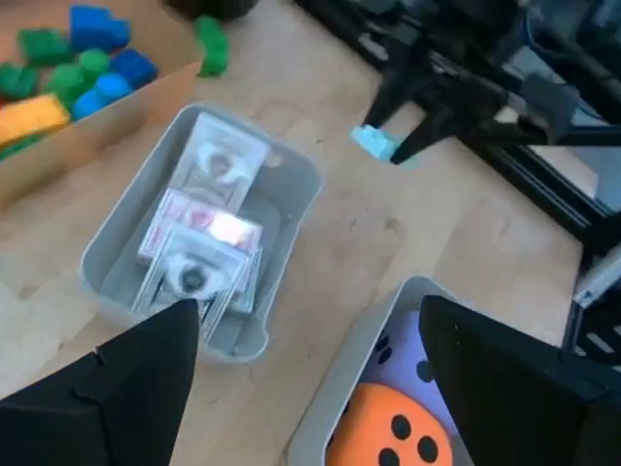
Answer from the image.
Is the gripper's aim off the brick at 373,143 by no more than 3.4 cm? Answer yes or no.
no

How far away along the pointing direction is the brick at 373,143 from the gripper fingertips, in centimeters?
23.0 cm

